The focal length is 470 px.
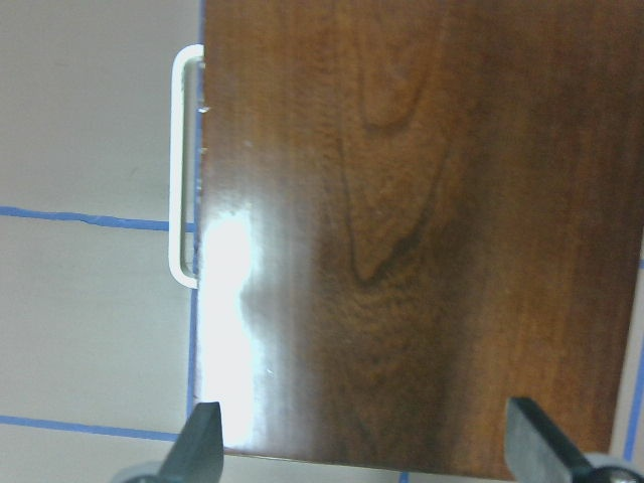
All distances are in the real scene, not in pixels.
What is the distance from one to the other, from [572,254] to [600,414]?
4.00 inches

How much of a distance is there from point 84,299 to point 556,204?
46.6cm

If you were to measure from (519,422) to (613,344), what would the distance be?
0.606ft

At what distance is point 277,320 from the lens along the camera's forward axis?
0.28m

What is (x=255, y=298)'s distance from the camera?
0.915 ft

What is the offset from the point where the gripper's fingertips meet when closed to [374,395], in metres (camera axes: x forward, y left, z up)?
(0.125, -0.018, -0.036)

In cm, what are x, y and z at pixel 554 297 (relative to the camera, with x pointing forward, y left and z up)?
(27.5, -13.5, -3.2)

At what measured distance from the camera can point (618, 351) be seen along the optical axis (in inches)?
10.94

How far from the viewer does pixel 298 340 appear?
0.925 ft

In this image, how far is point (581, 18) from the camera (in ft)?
0.83

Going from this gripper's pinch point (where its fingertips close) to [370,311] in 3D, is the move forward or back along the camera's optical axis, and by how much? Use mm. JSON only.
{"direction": "forward", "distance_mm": 118}

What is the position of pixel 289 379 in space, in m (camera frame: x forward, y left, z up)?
(0.285, 0.022, -0.083)

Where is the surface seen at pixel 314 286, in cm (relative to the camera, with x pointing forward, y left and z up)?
(27.7, 0.6, -2.5)

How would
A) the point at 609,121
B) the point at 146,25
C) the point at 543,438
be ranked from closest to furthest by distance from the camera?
the point at 543,438 → the point at 609,121 → the point at 146,25

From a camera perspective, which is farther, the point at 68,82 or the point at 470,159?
the point at 68,82

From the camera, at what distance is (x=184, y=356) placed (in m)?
0.51

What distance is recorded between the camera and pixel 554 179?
0.27 m

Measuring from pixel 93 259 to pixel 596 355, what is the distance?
0.47 m

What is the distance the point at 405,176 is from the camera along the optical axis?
0.877ft

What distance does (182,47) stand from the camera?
18.37 inches

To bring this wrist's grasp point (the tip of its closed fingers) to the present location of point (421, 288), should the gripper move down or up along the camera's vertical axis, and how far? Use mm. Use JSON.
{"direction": "up", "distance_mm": 31}

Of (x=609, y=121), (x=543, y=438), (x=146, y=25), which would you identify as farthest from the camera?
(x=146, y=25)

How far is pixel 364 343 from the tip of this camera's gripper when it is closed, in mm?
122

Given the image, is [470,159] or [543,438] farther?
[470,159]

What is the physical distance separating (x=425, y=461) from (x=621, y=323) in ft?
0.47

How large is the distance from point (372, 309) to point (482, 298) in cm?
6.5
